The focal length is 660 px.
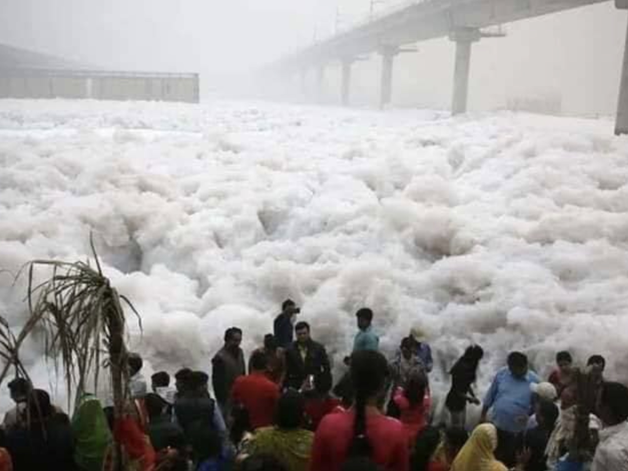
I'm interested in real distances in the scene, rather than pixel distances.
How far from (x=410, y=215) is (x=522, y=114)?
13.2 meters

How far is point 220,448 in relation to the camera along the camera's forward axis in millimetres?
3936

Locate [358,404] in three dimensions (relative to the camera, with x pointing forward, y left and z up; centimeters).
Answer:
(290, -19, -74)

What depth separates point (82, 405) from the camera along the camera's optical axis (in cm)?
356

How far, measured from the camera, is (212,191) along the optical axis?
11.7m

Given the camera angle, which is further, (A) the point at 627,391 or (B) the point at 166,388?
(B) the point at 166,388

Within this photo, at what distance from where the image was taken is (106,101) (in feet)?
95.1

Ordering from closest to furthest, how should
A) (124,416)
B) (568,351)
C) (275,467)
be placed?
1. (275,467)
2. (124,416)
3. (568,351)

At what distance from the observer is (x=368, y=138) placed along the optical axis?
16.1m

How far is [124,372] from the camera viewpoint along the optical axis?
9.85 ft

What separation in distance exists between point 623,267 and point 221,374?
209 inches

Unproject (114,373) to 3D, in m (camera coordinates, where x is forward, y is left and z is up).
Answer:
(2.92, 0.89, -0.61)

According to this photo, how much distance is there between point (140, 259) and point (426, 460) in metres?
7.66

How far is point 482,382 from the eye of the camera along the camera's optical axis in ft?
23.2

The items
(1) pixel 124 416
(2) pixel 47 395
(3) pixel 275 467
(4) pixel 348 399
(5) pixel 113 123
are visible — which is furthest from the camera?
(5) pixel 113 123

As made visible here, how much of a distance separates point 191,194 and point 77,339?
367 inches

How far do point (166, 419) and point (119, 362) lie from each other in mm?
1451

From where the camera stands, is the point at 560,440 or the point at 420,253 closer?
the point at 560,440

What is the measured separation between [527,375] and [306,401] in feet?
6.54

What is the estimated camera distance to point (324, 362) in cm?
578

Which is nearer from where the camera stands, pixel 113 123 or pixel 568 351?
pixel 568 351

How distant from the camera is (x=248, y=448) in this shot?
3165 millimetres

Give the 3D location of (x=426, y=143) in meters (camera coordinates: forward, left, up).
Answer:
(14.72, -2.50, 2.05)
